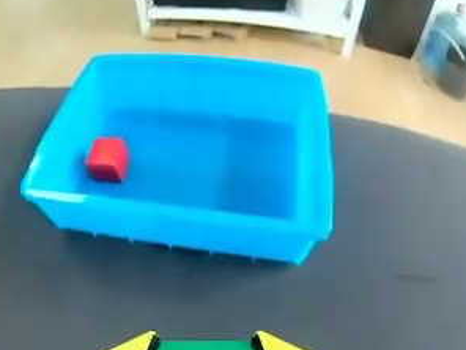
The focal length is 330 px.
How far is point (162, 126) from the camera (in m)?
0.33
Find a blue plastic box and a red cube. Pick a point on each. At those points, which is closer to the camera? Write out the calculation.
Blue plastic box: at (225, 134), depth ≈ 33.0 cm
Red cube: at (110, 156), depth ≈ 28.1 cm
Compare the depths: 28.1 < 33.0
Closer to the camera: red cube
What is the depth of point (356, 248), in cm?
27.5
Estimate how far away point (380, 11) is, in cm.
137.2
